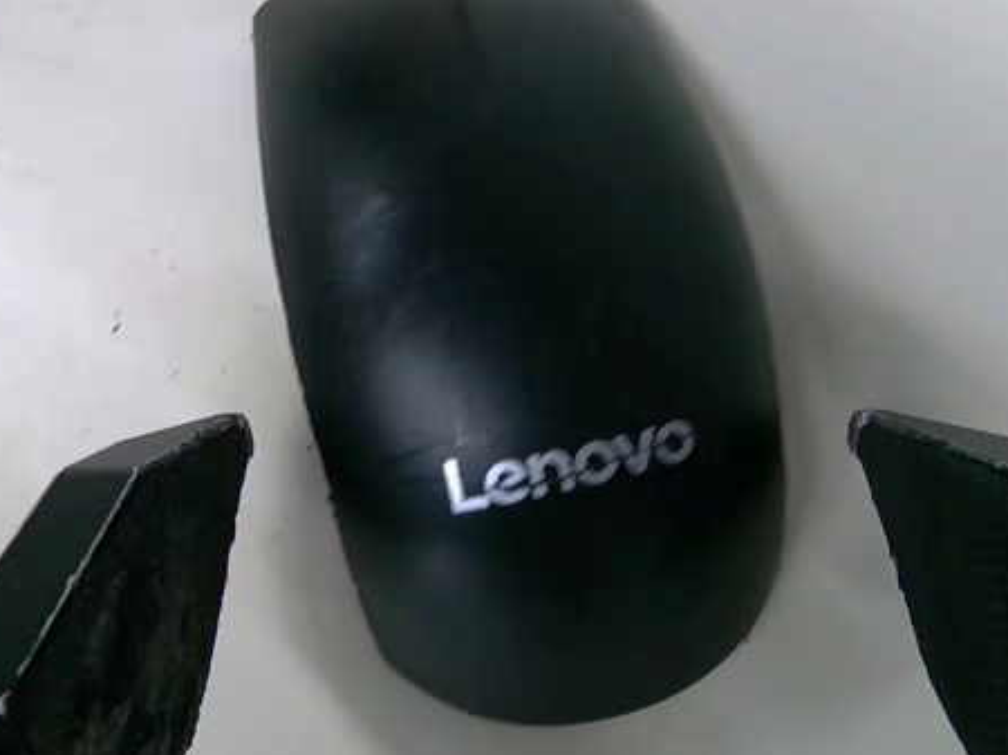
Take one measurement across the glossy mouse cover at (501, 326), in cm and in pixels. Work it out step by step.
Real span ≈ 5.6 cm
Endpoints: (302, 375), (751, 267)
Span in the image = √((751 - 302)² + (375 - 267)²) = 462 px
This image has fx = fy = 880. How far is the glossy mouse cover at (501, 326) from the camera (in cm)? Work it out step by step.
Depth = focal length × real span / span in the image = 880 × 5.6 / 462 = 10.7 cm
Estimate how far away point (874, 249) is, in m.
0.120
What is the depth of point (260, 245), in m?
0.124
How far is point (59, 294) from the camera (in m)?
0.121
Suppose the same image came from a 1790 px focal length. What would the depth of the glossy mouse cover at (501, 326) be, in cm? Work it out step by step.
Depth = focal length × real span / span in the image = 1790 × 5.6 / 462 = 21.7 cm
